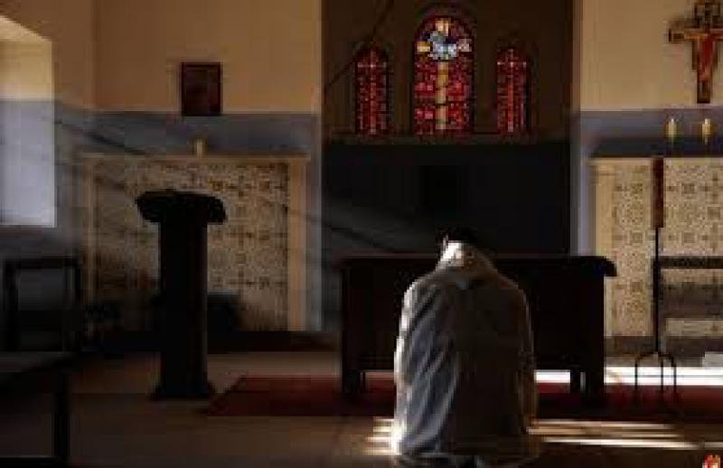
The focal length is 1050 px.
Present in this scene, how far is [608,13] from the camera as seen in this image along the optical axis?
1205 cm

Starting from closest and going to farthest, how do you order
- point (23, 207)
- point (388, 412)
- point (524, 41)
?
point (388, 412) < point (23, 207) < point (524, 41)

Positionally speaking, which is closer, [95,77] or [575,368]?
[575,368]

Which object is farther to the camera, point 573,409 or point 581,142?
point 581,142

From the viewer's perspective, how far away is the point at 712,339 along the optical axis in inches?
455

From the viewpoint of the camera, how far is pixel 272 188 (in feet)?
42.0

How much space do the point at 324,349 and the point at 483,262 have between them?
6.85 m

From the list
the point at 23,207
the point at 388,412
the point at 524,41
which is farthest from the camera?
the point at 524,41

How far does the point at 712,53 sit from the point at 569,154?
241 cm

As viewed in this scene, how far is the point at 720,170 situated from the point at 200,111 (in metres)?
6.21

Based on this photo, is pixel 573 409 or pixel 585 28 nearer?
pixel 573 409

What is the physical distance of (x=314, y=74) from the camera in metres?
13.0

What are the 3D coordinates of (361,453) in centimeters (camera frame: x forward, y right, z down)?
(668, 0, 140)

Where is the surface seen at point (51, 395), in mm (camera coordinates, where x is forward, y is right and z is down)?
(9211, -2731, 1419)

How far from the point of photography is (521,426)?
594 centimetres

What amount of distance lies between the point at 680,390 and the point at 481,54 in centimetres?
620

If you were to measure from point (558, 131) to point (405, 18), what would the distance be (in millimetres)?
2544

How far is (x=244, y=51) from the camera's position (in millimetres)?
13000

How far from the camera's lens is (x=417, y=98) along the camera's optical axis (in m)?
14.1

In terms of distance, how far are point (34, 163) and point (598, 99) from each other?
646cm

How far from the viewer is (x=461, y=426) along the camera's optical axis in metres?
5.78

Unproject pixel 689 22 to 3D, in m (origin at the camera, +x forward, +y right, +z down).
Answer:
(11.91, 3.73, -2.41)

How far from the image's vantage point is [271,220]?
12805 mm
